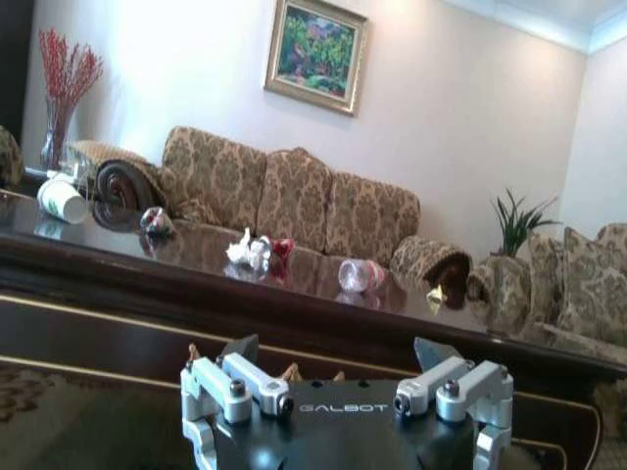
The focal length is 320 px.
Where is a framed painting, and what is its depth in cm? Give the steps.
Pixel: (313, 54)
Opposite edges: (269, 49), (363, 61)
Apparent span = √((363 - 269)² + (61 - 49)²) = 95 px
True span ≈ 81.9 cm
Depth = focal length · true span / apparent span = 320 · 81.9 / 95 = 275.9 cm
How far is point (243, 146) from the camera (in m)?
2.46
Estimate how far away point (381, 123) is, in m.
2.86
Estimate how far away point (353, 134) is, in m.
2.83
